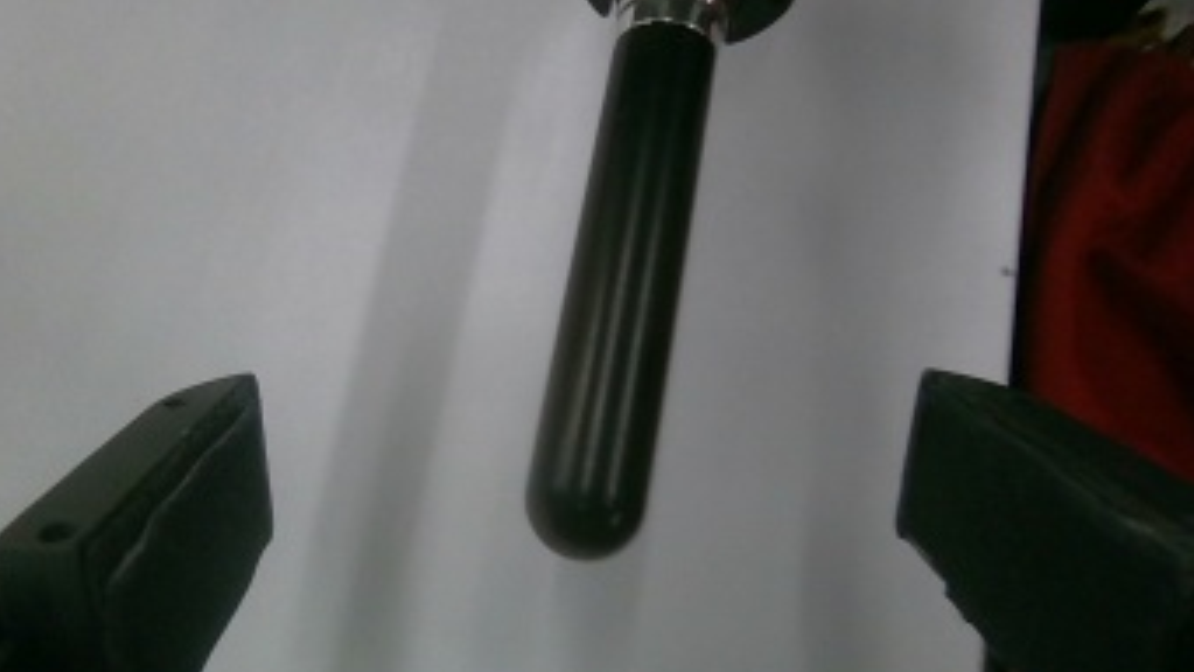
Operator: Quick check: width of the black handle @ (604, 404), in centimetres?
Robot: 1.5 cm
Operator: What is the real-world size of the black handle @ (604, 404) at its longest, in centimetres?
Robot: 8.0 cm
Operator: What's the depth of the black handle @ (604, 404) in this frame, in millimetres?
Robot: 100 mm
